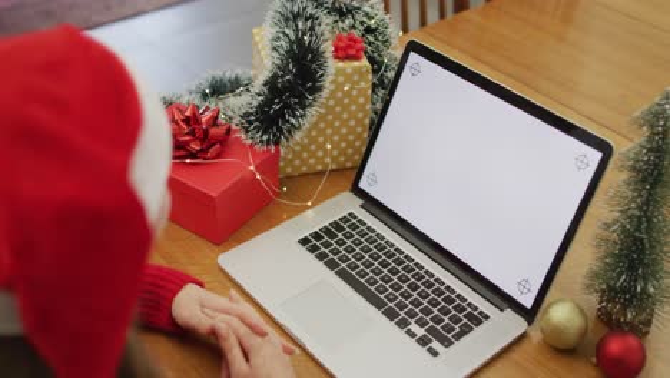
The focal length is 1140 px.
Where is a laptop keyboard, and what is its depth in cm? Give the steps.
Position in the image: (394, 282)
Edge pixels: (318, 229), (467, 334)
Apparent size = sqrt((467 - 318)^2 + (334 - 229)^2) = 182 px
Real size ≈ 24.0 cm
Distance = focal length * real size / apparent size = 1140 * 24.0 / 182 = 150.3 cm
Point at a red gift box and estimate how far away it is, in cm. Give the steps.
Position in the image: (222, 189)
Edge pixels: (172, 221), (278, 153)
Apparent size = sqrt((278 - 172)^2 + (221 - 153)^2) = 126 px
Real size ≈ 17.3 cm
Distance = focal length * real size / apparent size = 1140 * 17.3 / 126 = 156.5 cm
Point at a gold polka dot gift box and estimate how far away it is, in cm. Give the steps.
Position in the image: (329, 119)
Edge pixels: (261, 27), (335, 168)
Apparent size = sqrt((335 - 261)^2 + (168 - 27)^2) = 159 px
Real size ≈ 23.3 cm
Distance = focal length * real size / apparent size = 1140 * 23.3 / 159 = 167.1 cm
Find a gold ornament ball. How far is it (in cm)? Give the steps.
Position in the image: (563, 324)
Edge pixels: (561, 299), (566, 350)
Apparent size = sqrt((566 - 561)^2 + (350 - 299)^2) = 51 px
Real size ≈ 6.3 cm
Distance = focal length * real size / apparent size = 1140 * 6.3 / 51 = 140.8 cm
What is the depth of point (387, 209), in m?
1.598
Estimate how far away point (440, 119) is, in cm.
155.1
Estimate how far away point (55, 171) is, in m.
1.034
